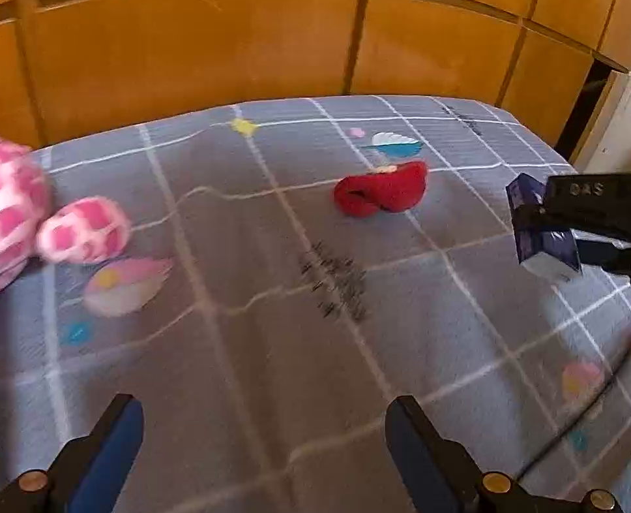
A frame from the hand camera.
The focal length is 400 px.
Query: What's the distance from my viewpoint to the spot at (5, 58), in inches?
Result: 10.8
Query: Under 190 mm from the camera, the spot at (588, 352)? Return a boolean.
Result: false
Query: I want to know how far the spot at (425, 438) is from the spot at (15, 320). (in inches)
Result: 9.9
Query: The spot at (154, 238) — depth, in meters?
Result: 0.277
